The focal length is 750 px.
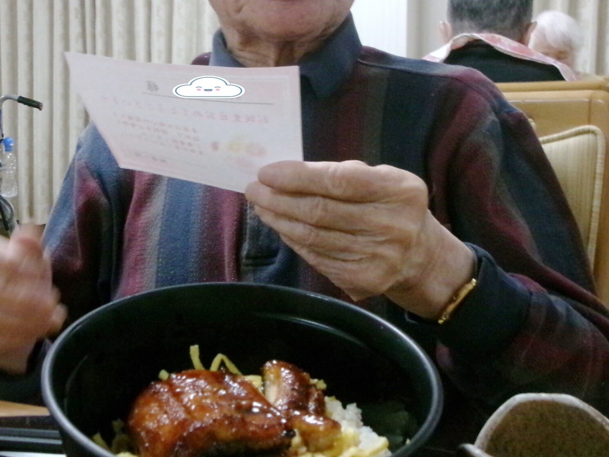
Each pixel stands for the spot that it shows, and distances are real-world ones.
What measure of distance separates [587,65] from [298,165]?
12.5 feet

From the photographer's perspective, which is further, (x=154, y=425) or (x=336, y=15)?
(x=336, y=15)

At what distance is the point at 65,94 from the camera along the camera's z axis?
4705 mm

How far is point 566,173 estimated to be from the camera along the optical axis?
1.24 m

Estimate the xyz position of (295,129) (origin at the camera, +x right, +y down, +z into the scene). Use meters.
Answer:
(-0.01, -0.06, 0.47)

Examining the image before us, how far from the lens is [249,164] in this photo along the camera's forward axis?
0.51 meters

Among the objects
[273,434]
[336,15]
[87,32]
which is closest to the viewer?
[273,434]

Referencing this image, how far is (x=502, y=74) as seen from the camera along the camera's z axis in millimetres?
2277

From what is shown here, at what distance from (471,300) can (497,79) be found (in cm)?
175

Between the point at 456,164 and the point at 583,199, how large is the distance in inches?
18.1

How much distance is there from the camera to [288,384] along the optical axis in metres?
0.50

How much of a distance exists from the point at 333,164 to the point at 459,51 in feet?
6.10

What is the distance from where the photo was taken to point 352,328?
1.79ft

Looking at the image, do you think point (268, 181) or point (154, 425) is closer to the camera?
point (154, 425)

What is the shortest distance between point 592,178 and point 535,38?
2373 mm

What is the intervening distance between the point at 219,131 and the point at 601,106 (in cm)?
129

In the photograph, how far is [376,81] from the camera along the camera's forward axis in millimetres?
901

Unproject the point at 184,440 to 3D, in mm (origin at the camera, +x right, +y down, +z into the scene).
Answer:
(-66, 115, 414)

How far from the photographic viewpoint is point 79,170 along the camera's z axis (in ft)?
2.98

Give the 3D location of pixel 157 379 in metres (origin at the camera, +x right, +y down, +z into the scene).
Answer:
(-0.11, 0.11, 0.55)

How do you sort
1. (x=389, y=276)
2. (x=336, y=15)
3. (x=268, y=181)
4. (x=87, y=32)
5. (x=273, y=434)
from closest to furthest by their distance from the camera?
(x=273, y=434) → (x=268, y=181) → (x=389, y=276) → (x=336, y=15) → (x=87, y=32)

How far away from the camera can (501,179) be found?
854 millimetres

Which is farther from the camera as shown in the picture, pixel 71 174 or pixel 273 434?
pixel 71 174
